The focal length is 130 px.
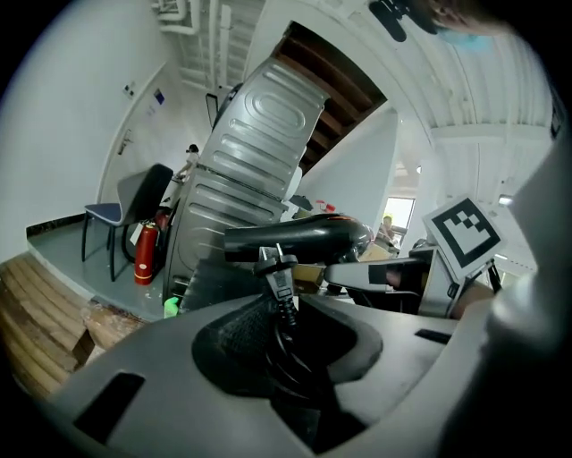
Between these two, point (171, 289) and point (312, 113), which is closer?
point (171, 289)

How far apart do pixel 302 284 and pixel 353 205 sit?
3.485ft

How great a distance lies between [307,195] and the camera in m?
2.056

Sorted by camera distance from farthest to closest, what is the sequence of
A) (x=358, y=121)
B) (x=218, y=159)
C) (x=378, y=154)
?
(x=358, y=121) > (x=378, y=154) > (x=218, y=159)

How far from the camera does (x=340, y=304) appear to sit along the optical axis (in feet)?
0.258

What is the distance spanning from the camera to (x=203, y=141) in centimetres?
254.9

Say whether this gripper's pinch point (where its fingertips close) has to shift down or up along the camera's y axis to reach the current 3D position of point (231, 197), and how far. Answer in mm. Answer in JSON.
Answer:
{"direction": "up", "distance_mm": 204}

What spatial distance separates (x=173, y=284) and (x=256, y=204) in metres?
0.631

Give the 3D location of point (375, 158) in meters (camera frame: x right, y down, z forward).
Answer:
(0.920, -0.718, 1.146)

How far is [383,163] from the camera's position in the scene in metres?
1.058

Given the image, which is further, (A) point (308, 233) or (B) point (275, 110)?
(B) point (275, 110)

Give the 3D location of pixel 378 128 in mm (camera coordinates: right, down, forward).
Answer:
(1062, -1154, 1160)

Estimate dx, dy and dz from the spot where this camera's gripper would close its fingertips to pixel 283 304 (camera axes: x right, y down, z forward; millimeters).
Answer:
(-10, 7, -11)

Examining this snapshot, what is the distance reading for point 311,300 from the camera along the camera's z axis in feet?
0.302

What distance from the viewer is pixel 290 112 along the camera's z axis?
0.617 metres

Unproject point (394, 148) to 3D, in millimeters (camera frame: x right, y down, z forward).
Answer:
(1041, -775, 976)

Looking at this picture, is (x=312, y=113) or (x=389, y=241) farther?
(x=389, y=241)

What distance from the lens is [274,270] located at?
0.100 metres

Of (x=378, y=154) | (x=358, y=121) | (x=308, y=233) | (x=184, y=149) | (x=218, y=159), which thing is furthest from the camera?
(x=184, y=149)

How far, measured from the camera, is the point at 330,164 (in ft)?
5.839

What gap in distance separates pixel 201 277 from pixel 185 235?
39.0cm

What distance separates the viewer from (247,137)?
574 mm

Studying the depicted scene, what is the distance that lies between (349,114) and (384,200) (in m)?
1.131

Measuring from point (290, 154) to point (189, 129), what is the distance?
2802mm

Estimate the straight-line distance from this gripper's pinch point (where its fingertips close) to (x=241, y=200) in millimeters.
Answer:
600

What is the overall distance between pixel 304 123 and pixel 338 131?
1.180 metres

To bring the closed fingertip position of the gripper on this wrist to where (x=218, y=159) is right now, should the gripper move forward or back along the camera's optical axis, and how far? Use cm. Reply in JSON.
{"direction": "forward", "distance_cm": 43.8}
